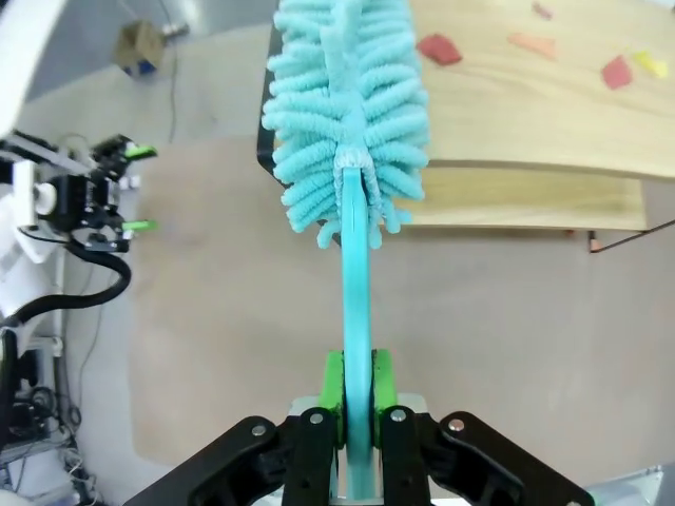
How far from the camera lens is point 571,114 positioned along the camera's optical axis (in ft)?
0.706

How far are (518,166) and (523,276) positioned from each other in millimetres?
358

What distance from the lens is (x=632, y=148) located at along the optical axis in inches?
8.03

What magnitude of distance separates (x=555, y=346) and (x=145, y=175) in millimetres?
776

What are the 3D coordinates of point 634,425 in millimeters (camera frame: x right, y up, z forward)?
(509, -281, 460)

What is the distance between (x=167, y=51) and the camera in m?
1.758

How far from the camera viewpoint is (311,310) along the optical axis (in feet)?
1.885

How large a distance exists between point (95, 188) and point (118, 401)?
61.84 inches

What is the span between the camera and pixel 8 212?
13.47 inches

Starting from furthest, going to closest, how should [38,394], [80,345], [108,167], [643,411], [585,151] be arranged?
[80,345], [38,394], [643,411], [108,167], [585,151]

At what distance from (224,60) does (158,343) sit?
1582 mm

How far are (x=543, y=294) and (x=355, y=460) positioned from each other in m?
0.507

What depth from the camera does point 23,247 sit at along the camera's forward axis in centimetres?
37.3

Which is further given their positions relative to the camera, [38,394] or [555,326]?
[38,394]

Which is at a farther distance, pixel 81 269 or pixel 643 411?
pixel 81 269

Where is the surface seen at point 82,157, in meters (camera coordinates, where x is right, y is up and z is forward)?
(-1.428, 0.582, 1.773)

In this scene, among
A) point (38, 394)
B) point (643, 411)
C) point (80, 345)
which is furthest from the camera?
point (80, 345)

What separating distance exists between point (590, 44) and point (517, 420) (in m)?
0.509

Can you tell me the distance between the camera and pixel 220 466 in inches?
3.43

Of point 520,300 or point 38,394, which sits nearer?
point 520,300

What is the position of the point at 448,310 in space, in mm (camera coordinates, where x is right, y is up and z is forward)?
(167, -73, 541)

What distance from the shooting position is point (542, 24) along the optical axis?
227mm

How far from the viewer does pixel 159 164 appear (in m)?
0.655
